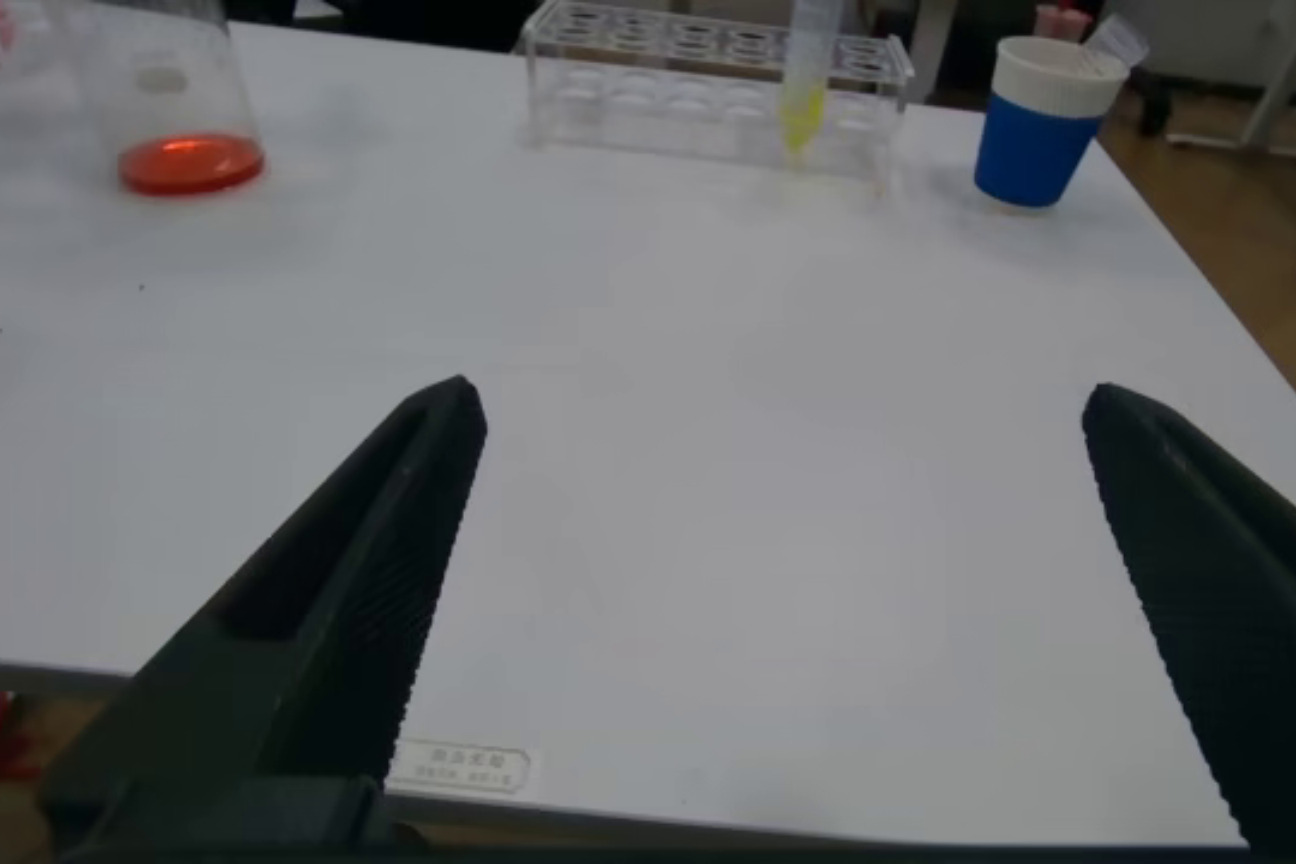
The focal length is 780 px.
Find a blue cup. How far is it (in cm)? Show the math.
Location: (1059, 80)
Edge pixels: (988, 113), (1092, 133)
Apparent size = sqrt((1092 - 988)^2 + (133 - 113)^2) = 106 px
True size: about 6.2 cm
Depth = focal length * true size / apparent size = 780 * 6.2 / 106 = 45.6 cm
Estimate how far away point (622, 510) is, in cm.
29.4
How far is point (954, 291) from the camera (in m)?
0.431
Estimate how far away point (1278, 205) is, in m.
2.414
